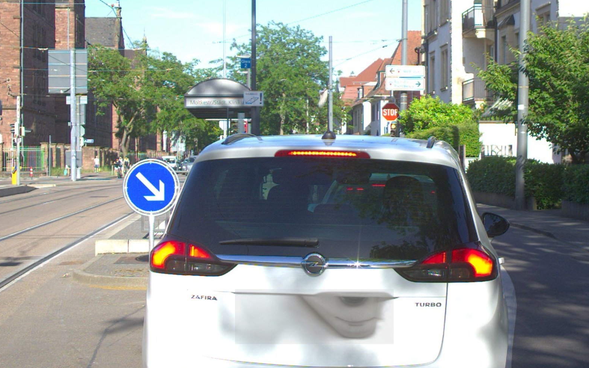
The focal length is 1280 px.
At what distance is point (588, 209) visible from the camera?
29788 millimetres

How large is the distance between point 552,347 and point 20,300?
5.72 meters

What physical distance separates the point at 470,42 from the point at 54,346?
58013mm

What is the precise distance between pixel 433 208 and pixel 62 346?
518cm

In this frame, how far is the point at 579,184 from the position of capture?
99.3ft

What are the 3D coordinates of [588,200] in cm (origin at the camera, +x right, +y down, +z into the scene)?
(678, 38, 2948)

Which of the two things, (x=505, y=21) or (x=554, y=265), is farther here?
(x=505, y=21)

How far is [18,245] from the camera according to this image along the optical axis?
21.4 metres

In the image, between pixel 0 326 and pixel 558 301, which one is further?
pixel 558 301

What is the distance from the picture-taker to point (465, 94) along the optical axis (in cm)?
6674

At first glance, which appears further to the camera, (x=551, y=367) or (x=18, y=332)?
(x=18, y=332)

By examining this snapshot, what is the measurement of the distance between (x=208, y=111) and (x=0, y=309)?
23.1m

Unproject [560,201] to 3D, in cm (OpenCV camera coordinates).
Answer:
(709, 46, 3407)

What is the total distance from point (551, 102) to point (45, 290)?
74.5ft

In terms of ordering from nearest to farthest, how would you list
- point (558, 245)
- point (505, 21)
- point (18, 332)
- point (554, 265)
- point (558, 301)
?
point (18, 332)
point (558, 301)
point (554, 265)
point (558, 245)
point (505, 21)

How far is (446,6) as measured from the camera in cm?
7380

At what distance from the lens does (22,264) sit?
58.5 ft

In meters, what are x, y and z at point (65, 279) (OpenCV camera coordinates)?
(-2.73, 1.14, 15.36)

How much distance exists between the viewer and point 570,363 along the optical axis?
9920 millimetres

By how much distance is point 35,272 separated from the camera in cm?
1677

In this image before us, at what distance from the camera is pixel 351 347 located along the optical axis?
19.0 feet

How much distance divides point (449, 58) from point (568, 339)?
2392 inches

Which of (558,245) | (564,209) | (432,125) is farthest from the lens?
(432,125)
